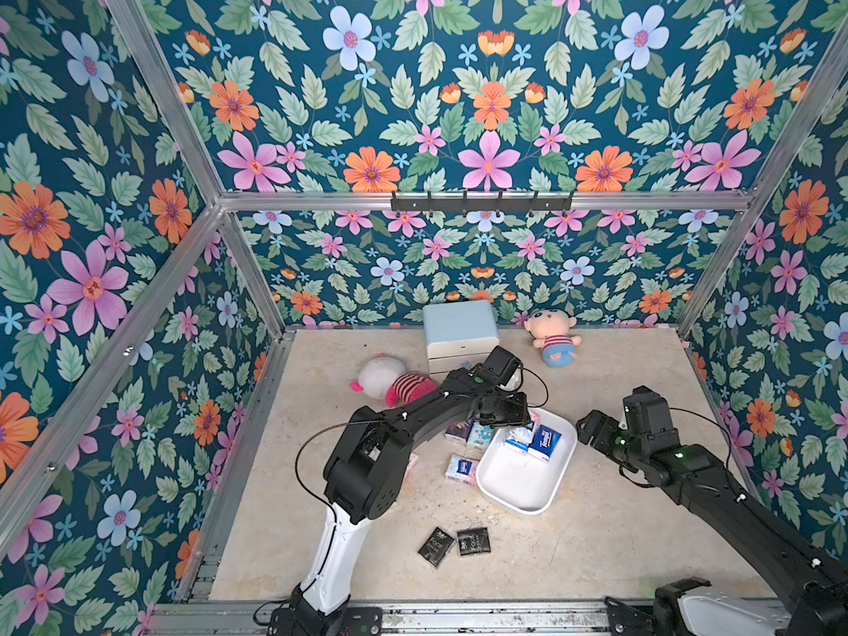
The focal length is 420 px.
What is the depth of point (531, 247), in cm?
107.3
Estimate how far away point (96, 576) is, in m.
0.666
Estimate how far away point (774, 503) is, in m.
0.925
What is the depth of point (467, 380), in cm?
72.7
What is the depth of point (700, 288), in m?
1.141
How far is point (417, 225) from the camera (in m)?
1.018
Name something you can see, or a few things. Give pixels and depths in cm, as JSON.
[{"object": "black packet", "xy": [471, 541], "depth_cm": 83.3}, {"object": "black packet", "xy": [438, 542], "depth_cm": 83.0}, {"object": "black hook rail", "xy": [429, 205], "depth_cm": 93.9}]
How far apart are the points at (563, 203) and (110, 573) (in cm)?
108.7
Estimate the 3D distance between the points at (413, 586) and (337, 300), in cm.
76.1
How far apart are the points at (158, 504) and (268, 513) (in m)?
0.198
